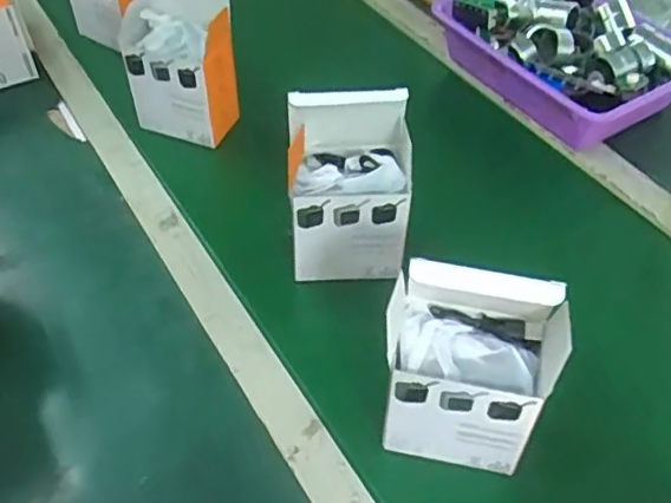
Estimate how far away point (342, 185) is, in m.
0.554
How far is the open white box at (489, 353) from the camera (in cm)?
49.2
